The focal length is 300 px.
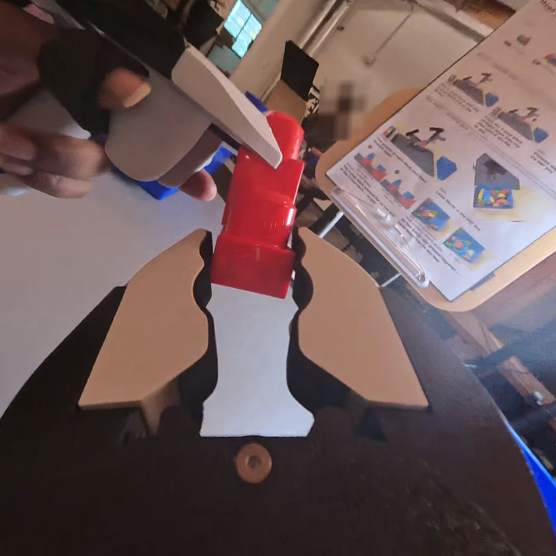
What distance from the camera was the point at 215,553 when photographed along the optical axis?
0.044 meters

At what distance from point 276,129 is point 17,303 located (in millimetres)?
210

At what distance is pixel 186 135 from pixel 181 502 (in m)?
0.118

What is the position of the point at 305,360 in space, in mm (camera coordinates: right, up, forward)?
(6, -19, 74)

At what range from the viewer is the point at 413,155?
496 mm

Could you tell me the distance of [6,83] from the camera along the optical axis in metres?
0.111

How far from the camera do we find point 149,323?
0.079m

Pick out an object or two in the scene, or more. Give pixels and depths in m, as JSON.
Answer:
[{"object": "grey table", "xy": [11, 281], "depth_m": 0.202}, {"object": "instruction board", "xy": [476, 164], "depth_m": 0.475}]

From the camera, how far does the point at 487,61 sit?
1.591ft

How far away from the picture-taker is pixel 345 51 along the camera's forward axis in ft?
14.669

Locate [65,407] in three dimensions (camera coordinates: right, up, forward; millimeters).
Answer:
(-44, -26, 60)

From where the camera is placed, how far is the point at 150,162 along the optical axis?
0.393 ft

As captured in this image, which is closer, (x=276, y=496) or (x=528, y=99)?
(x=276, y=496)

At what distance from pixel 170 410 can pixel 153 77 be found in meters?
0.118

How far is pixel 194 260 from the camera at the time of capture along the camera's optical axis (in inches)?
4.05

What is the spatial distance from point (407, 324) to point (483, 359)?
63.70 inches

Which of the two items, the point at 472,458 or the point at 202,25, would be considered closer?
the point at 472,458

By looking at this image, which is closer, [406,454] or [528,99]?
[406,454]
